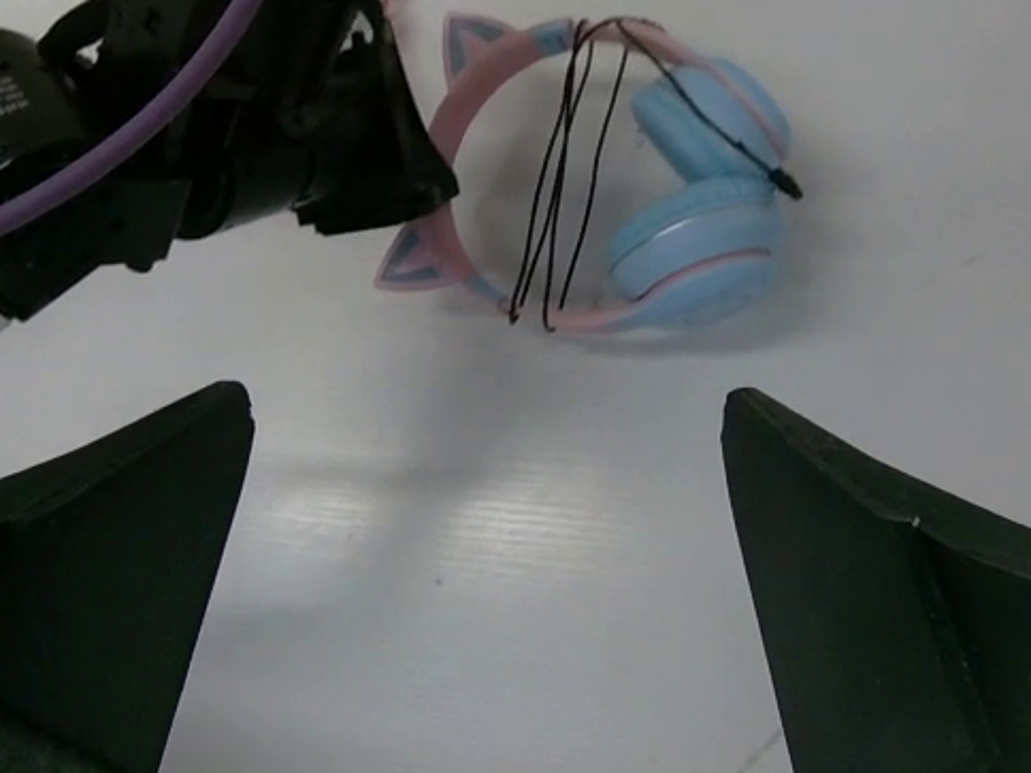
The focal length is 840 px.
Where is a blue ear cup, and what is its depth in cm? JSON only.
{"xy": [716, 218], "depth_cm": 39.1}
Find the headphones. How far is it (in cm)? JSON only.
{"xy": [693, 258], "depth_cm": 39.7}
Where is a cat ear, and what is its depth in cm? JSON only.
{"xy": [414, 269], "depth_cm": 46.8}
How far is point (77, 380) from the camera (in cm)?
56.6
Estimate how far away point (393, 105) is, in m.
0.39
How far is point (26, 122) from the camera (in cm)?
24.0
